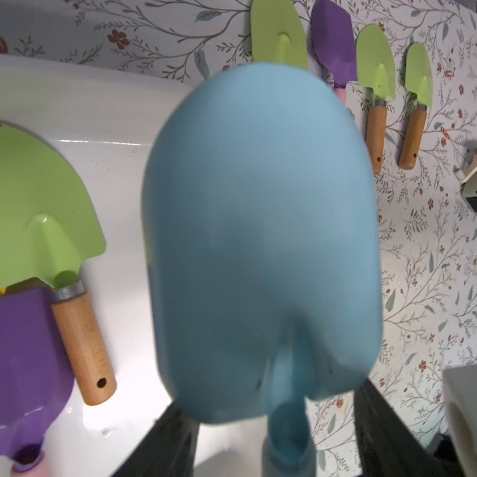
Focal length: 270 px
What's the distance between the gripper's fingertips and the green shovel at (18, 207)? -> 19 cm
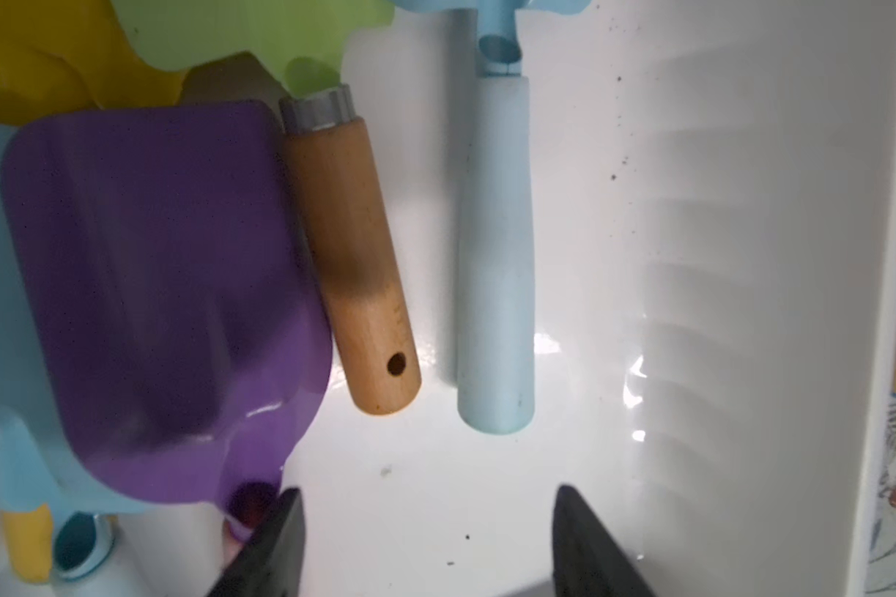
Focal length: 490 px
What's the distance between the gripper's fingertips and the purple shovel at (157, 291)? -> 7 cm
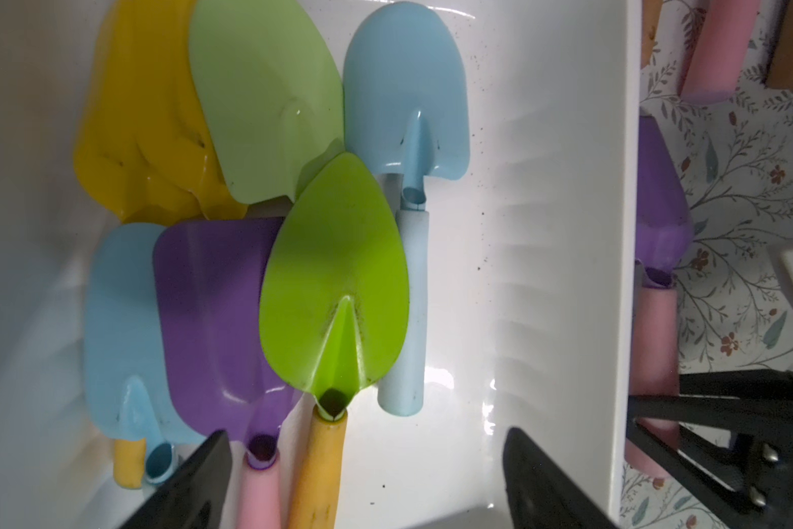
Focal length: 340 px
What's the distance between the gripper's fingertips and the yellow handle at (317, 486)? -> 8 cm
